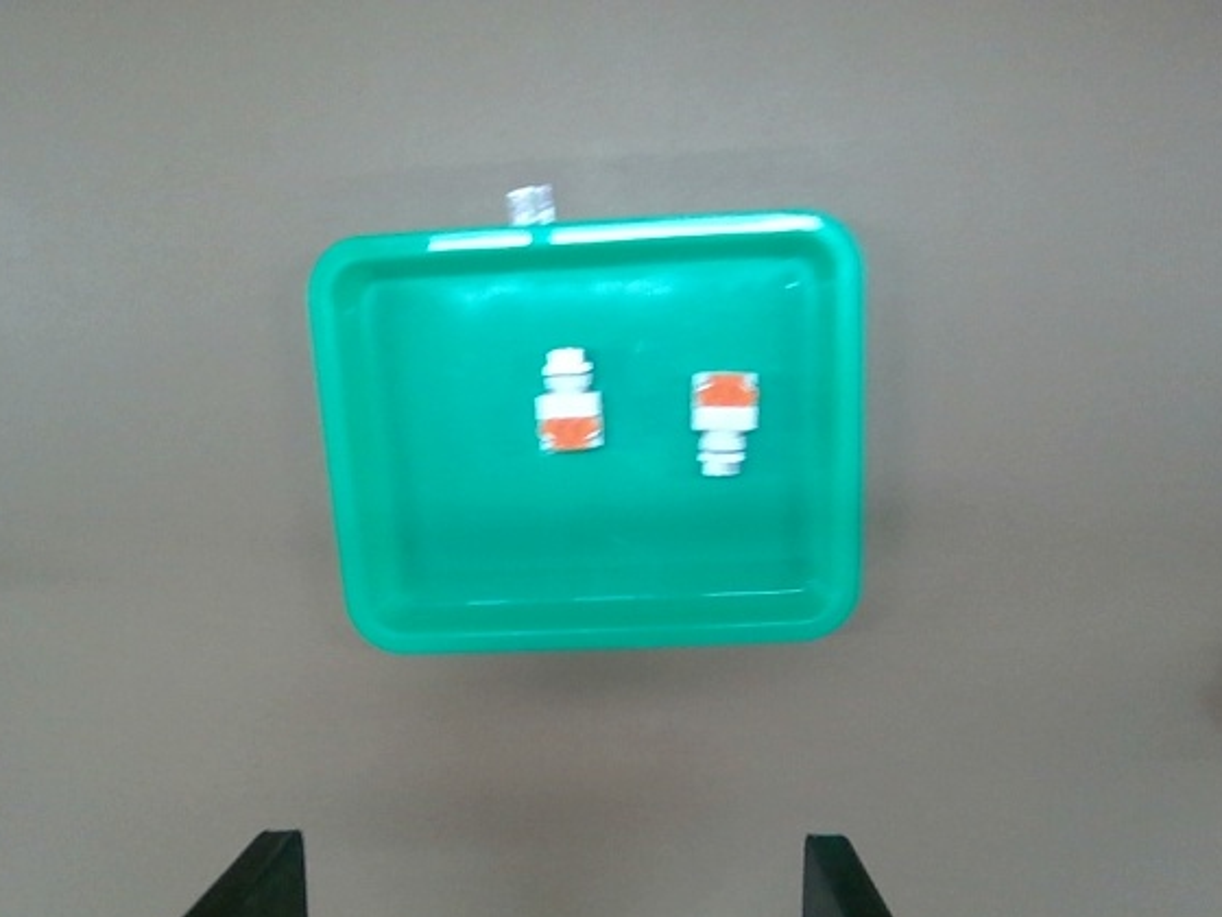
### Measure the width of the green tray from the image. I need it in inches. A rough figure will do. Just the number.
13

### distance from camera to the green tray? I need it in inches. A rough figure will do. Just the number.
22

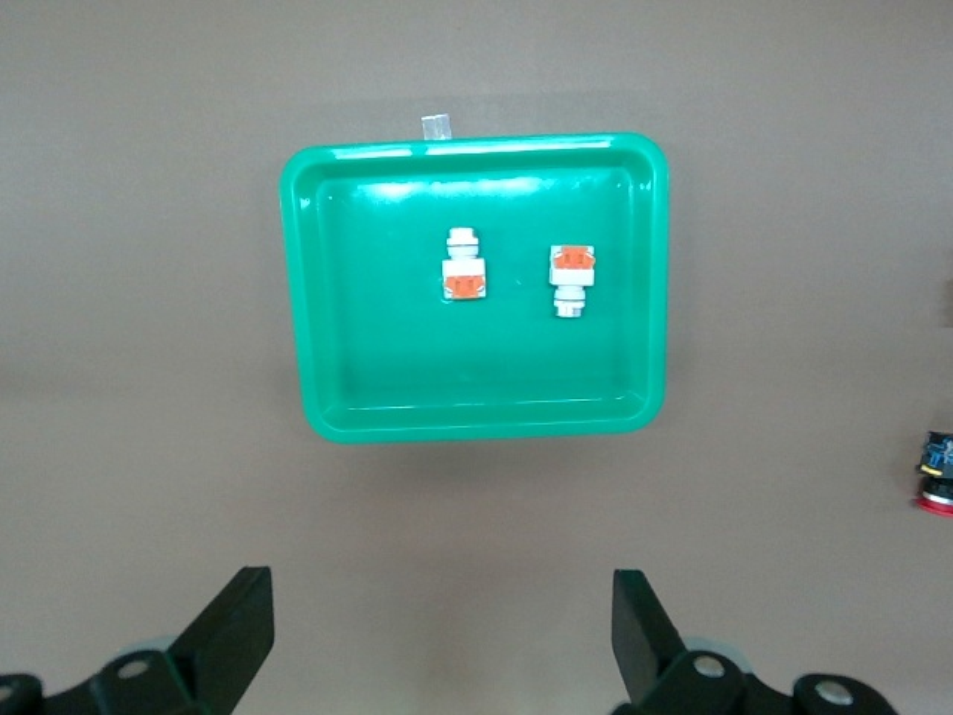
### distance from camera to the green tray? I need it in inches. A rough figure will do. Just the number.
22

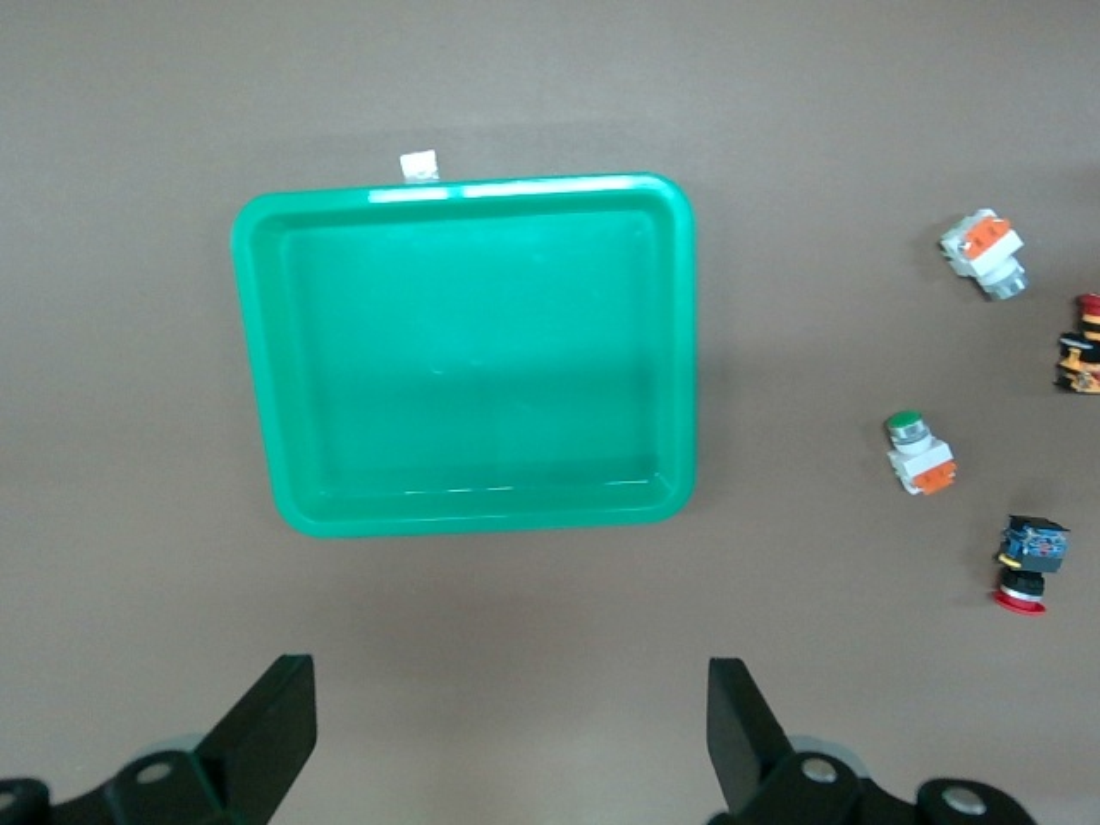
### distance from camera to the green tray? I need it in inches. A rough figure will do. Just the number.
21

